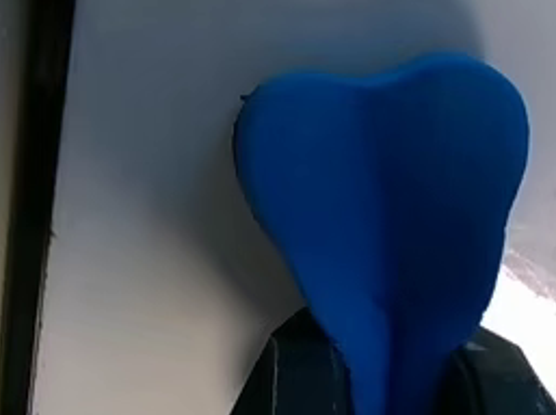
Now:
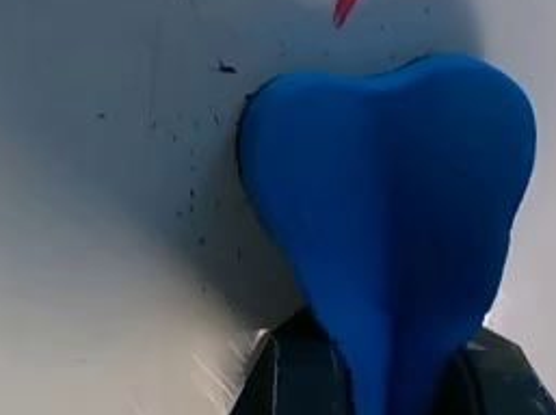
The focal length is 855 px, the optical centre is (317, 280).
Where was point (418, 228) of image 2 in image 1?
moved
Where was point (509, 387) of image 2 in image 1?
on the gripper
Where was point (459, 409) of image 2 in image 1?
on the gripper
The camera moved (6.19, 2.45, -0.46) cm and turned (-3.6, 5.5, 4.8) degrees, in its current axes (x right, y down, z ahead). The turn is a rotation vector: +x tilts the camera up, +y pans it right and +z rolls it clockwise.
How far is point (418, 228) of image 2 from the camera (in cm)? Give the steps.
In image 1: it moved, so can't triangulate
Depth ≈ 10.6 cm
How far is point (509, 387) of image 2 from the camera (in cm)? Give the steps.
In image 1: it moves with the camera, so can't triangulate
Depth ≈ 10.2 cm
